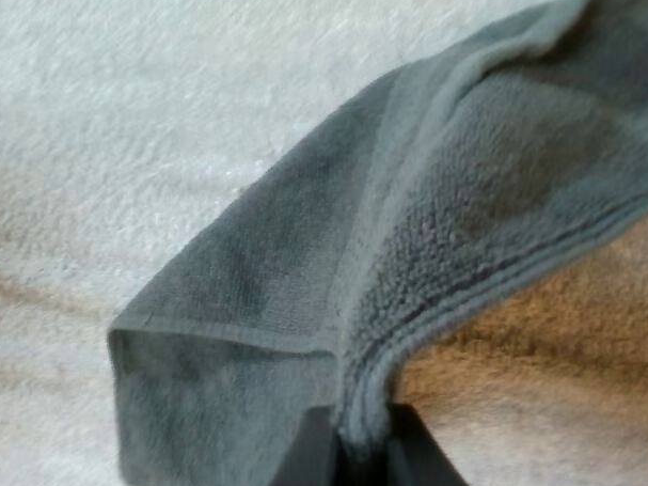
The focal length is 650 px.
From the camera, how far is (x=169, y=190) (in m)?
0.343

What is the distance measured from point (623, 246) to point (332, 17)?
0.168 m

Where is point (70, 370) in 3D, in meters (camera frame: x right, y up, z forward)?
(-0.139, -0.070, 0.360)

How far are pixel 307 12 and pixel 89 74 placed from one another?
12.8cm

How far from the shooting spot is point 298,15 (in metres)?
0.321

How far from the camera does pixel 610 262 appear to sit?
0.903 ft

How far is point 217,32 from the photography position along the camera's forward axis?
1.098 ft

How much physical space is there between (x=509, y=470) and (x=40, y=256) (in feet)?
0.886

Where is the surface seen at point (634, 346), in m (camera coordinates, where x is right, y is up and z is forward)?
(0.132, -0.044, 0.278)

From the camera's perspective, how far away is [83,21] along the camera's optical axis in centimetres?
36.0

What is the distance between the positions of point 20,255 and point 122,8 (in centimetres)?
14.8

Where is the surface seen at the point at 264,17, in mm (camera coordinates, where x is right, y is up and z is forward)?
(-30, 112, 326)

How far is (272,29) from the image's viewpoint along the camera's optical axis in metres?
0.325

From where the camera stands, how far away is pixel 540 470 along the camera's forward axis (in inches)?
11.37

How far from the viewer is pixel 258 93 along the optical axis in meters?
0.327

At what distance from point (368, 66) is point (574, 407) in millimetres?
180

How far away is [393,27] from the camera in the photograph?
1.002 ft

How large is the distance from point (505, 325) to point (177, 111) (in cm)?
19.6
